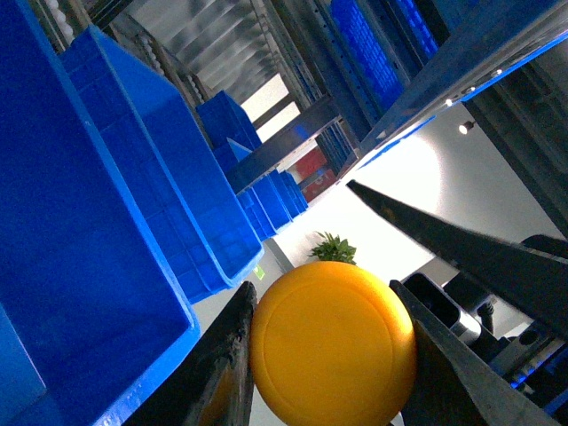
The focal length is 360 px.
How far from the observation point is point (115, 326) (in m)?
0.333

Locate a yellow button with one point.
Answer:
[334,347]

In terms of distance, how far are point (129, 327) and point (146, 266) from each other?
63 mm

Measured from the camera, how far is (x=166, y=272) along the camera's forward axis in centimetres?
32.8

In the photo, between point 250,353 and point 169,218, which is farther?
point 169,218

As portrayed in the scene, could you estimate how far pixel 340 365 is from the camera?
3.01 inches

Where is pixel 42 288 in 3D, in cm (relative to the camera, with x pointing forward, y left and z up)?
(33.5, 23.1, -6.9)

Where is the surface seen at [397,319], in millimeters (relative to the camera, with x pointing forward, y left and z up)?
(78, -25, -23)

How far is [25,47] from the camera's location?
305mm

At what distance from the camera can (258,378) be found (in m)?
0.078

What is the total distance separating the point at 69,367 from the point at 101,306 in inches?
2.78

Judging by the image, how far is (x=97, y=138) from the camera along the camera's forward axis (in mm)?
324

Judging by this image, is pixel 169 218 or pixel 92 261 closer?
pixel 92 261

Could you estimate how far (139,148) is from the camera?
46.9cm

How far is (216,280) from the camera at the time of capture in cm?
47.3

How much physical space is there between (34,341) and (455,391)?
1.308ft

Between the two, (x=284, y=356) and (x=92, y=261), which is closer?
(x=284, y=356)

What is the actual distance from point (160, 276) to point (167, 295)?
0.73 inches
